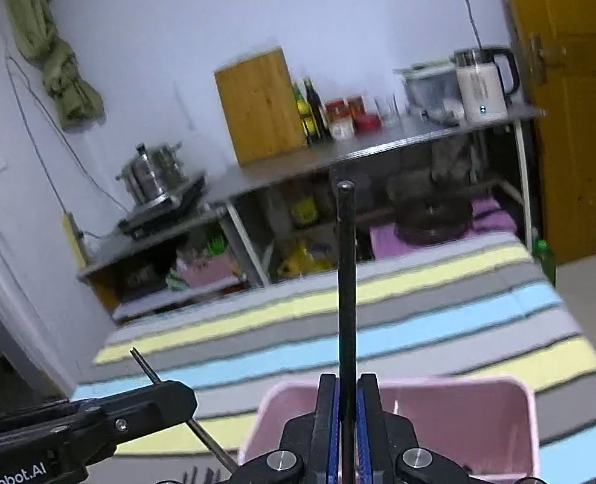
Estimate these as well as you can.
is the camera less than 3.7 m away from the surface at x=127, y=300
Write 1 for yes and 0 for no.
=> 1
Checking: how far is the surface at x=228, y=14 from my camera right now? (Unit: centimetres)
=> I'd estimate 135.1 cm.
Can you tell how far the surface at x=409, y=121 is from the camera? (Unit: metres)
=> It's 1.331 m away.
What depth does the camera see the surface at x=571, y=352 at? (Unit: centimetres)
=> The camera is 27.4 cm from the surface at x=571, y=352.
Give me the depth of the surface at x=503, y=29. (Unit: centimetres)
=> Looks like 124.7 cm.
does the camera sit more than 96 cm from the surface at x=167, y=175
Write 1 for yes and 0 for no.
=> 1
